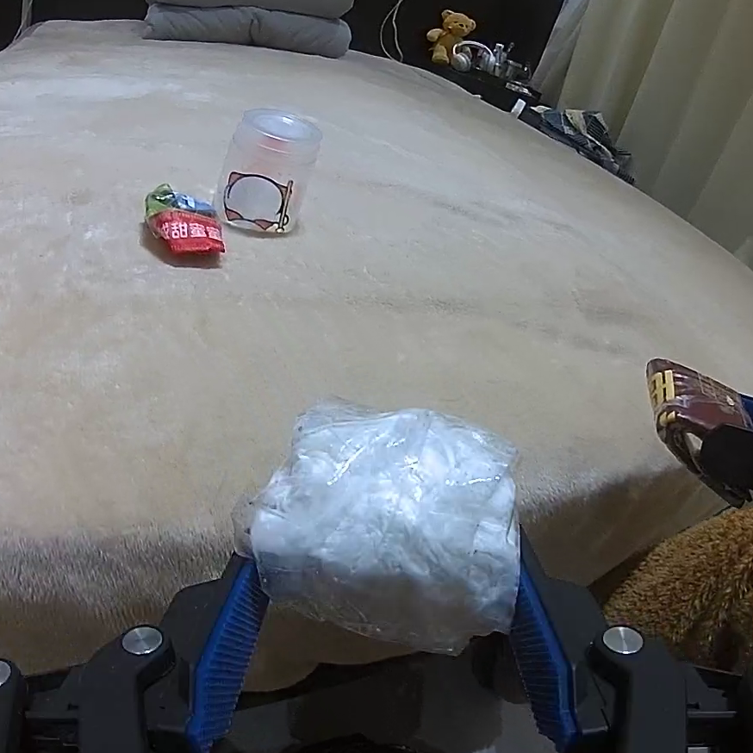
Q: I'm curious how wide the white plastic bag located at (385, 527) is.
A: approx. 5.2 centimetres
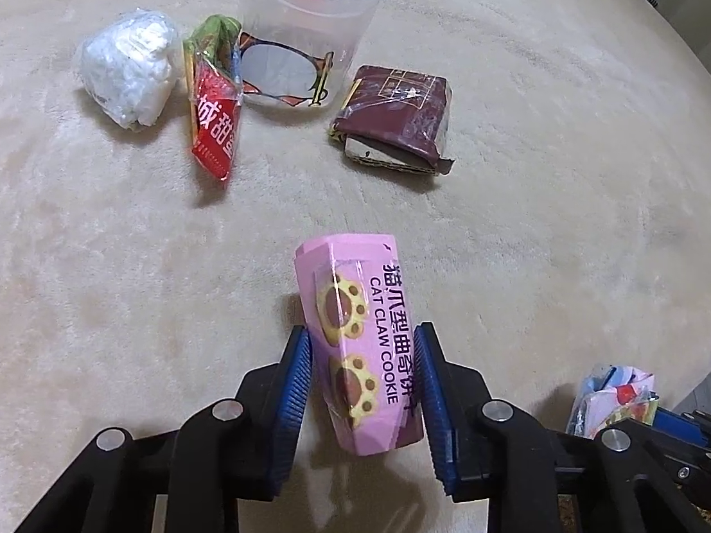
Q: I'm curious how wide the snack wrapper located at (347, 276) is.
A: approx. 2.9 centimetres
